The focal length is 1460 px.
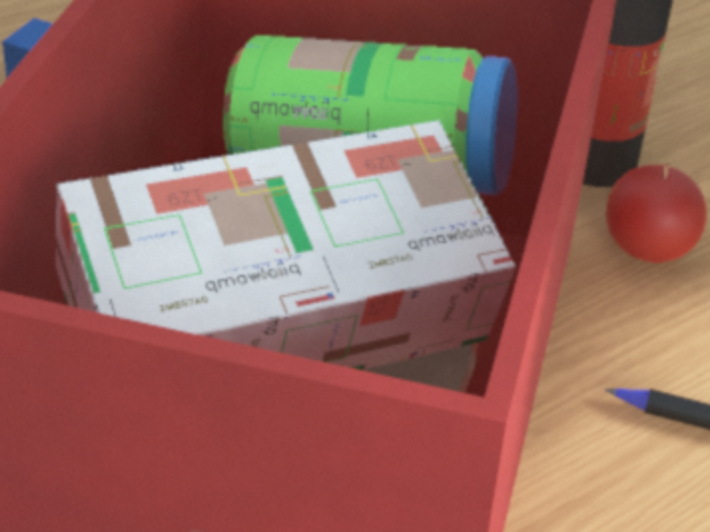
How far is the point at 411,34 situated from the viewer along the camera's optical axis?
87.1 centimetres

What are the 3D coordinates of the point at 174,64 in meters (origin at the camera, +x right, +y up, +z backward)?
(-0.108, 0.121, -0.874)

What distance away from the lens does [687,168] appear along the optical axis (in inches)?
40.07

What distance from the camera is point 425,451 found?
1.798 ft

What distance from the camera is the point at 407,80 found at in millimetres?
748

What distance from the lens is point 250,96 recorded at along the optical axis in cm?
76.6

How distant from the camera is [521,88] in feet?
2.871

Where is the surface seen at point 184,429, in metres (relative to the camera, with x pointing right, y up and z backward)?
(-0.066, -0.063, -0.576)

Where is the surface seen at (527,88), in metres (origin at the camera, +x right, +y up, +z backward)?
(0.104, 0.107, -0.874)

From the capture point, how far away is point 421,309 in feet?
2.227

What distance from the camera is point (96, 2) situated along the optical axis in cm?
73.3

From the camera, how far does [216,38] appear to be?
91.1 centimetres
